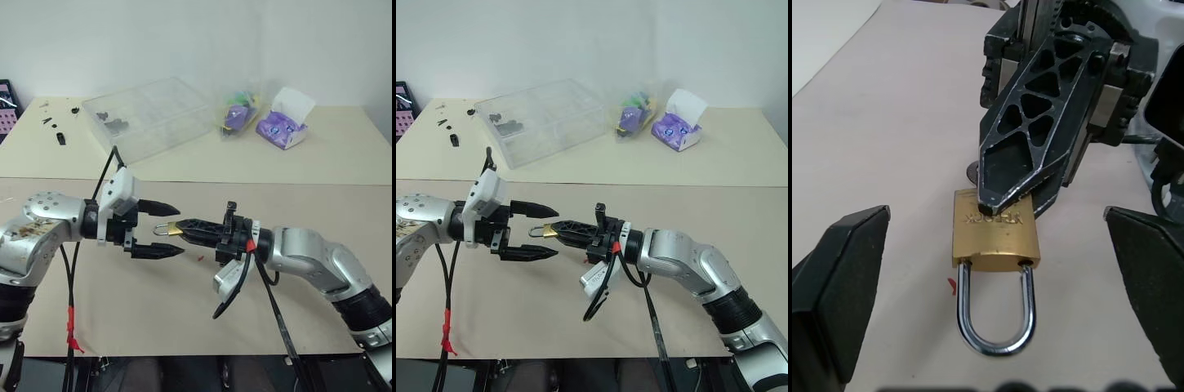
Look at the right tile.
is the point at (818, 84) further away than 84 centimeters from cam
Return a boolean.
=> False
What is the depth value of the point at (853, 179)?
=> 28 centimeters.
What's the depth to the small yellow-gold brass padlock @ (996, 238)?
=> 9 centimeters.
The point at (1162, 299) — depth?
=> 8 centimeters.
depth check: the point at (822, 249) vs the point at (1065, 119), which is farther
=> The point at (1065, 119).
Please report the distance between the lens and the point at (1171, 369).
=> 7 centimeters.
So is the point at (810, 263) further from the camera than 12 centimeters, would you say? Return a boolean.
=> False
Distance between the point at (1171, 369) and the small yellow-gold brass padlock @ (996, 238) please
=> 5 centimeters.
